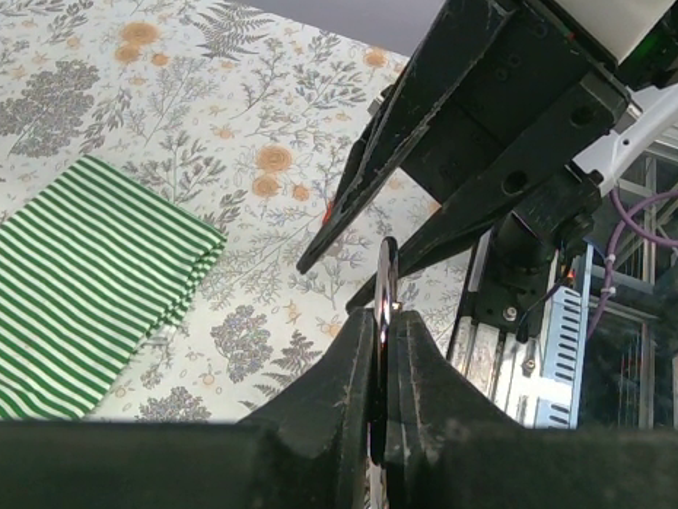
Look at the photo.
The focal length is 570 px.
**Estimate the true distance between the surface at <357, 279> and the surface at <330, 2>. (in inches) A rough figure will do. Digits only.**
18

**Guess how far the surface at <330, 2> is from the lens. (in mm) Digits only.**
803

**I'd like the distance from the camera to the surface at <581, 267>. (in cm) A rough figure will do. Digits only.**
61

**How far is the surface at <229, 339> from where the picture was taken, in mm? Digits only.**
532

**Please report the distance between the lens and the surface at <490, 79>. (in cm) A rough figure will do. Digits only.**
21

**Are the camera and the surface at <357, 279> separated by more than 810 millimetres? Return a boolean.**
false

